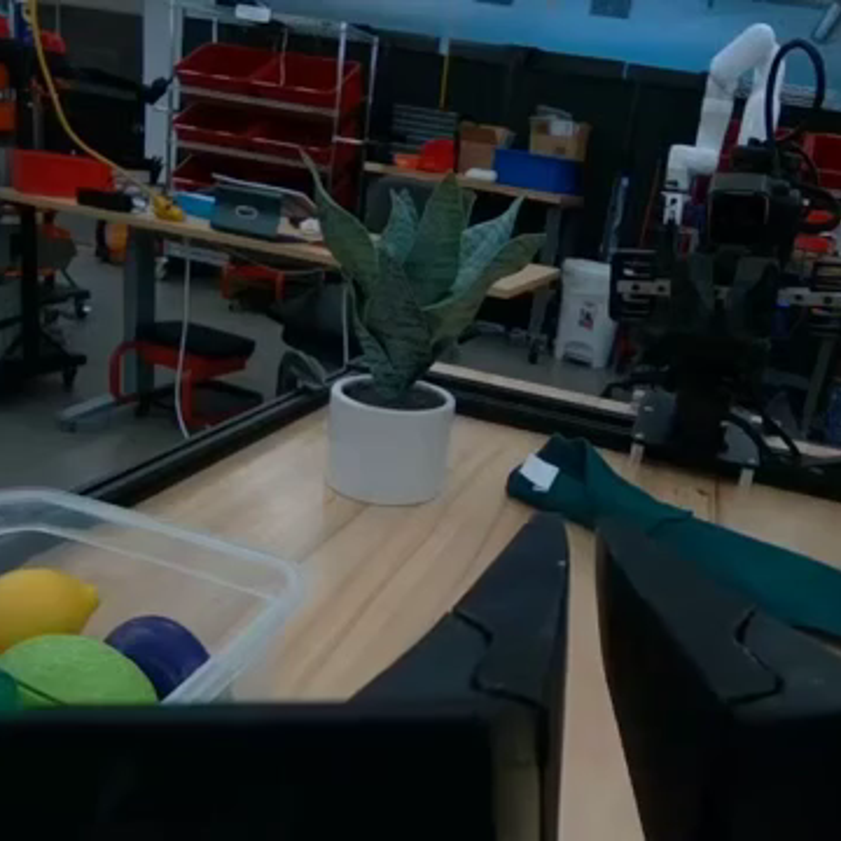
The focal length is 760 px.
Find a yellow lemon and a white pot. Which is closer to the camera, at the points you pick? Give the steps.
Yellow lemon: at (33, 603), depth ≈ 33.6 cm
White pot: at (386, 442), depth ≈ 56.2 cm
Compare the depths: 33.6 < 56.2
Closer to the camera: yellow lemon
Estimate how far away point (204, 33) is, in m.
5.069
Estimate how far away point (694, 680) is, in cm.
6.6
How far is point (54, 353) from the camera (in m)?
3.171
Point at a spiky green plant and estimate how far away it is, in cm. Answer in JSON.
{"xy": [424, 272], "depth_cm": 55.1}
